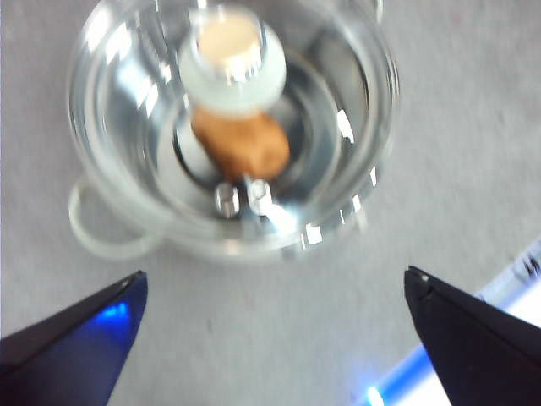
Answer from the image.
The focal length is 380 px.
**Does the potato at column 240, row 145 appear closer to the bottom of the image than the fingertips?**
no

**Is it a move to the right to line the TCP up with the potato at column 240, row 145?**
no

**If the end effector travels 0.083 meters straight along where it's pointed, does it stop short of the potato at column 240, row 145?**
yes

